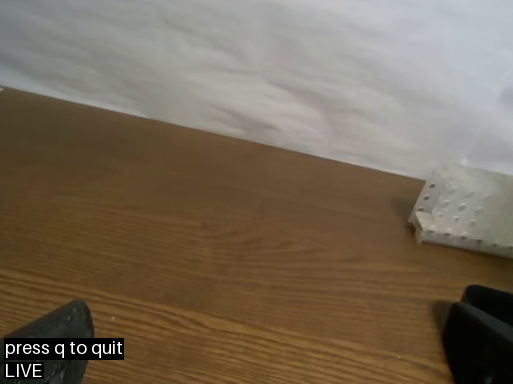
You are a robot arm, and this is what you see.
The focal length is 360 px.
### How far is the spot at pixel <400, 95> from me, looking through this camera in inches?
22.3

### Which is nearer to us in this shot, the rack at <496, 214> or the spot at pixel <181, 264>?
spot at pixel <181, 264>

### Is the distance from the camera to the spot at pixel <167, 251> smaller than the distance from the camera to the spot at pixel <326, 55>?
Yes.

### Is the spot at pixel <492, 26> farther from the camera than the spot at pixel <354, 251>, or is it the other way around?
spot at pixel <492, 26>

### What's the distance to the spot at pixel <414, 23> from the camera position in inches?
20.3

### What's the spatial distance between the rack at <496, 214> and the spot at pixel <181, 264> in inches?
15.0

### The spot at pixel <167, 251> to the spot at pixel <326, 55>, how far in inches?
15.0

